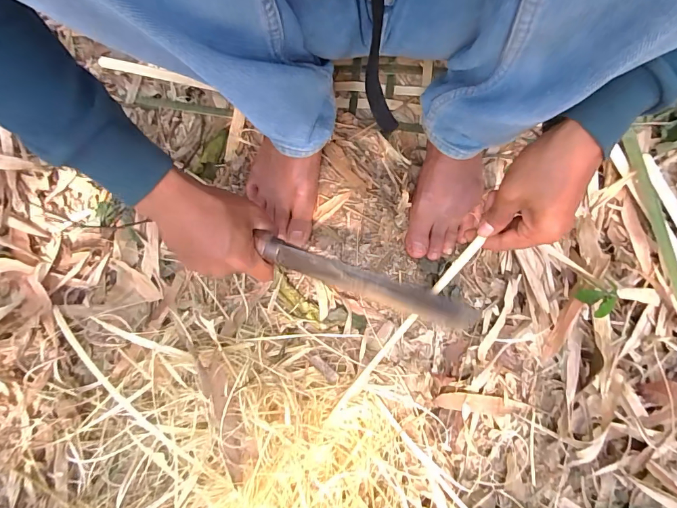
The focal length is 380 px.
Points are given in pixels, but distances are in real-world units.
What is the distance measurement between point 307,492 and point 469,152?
16.78 inches

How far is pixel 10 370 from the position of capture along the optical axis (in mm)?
496

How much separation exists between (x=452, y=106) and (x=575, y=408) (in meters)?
0.388

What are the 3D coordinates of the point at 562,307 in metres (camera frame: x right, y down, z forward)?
(0.286, 0.069, 0.464)

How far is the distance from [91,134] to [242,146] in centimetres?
22.6

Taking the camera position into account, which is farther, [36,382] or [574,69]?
[36,382]

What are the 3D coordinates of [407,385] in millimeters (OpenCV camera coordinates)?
(86, 161, 462)

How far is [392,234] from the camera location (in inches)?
18.69

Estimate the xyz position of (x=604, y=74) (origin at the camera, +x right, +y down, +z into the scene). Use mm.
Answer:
(149, -100, 201)

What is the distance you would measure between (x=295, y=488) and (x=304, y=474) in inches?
0.67

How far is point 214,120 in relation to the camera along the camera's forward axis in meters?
0.532

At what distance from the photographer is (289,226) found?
0.482 meters

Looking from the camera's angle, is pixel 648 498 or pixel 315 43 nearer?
pixel 315 43

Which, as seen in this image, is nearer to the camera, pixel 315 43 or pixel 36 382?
pixel 315 43

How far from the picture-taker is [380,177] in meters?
0.493

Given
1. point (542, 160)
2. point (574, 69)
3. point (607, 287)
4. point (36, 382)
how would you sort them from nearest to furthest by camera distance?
1. point (574, 69)
2. point (542, 160)
3. point (607, 287)
4. point (36, 382)

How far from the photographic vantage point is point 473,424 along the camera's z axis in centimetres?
45.1

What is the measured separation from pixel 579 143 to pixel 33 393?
0.608 metres

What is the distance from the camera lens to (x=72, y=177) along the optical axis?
521mm

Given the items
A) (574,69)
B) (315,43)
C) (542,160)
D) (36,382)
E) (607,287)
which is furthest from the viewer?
(36,382)

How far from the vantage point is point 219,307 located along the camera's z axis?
1.602 ft

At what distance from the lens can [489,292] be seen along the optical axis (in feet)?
1.512

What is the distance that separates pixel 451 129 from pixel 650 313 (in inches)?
14.62
